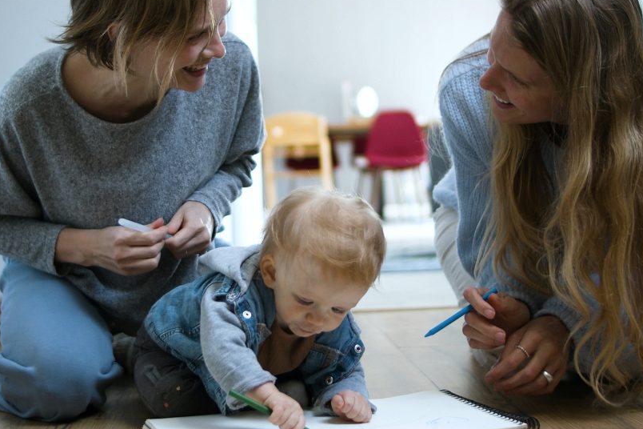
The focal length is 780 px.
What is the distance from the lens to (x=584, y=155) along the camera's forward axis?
1118mm

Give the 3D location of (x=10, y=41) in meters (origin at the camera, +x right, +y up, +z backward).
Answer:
(-0.83, 0.46, -2.08)

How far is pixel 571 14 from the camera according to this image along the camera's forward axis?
3.60ft

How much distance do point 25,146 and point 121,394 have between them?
47 cm

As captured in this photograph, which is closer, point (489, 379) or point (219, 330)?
point (219, 330)

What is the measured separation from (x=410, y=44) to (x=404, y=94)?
1.51 ft

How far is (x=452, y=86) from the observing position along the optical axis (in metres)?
1.36

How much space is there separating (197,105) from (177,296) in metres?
0.39

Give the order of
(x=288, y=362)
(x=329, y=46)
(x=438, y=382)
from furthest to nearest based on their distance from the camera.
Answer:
(x=329, y=46), (x=438, y=382), (x=288, y=362)

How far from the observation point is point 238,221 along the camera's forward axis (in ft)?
8.15

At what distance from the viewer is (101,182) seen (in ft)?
4.43

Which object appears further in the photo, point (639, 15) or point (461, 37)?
point (461, 37)

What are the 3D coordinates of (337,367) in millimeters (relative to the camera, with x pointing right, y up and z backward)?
(26, -240, -1216)

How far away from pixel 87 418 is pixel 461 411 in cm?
60

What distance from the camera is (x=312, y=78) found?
280 inches

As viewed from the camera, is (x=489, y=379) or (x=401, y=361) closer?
(x=489, y=379)

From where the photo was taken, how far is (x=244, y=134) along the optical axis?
1530 millimetres

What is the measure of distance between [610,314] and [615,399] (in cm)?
19

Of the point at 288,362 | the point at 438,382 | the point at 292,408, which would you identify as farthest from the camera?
the point at 438,382

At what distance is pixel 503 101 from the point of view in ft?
3.95

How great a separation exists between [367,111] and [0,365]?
5466mm

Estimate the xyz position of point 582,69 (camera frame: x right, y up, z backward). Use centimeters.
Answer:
(37, 21, -111)

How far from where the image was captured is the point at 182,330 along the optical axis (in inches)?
47.0
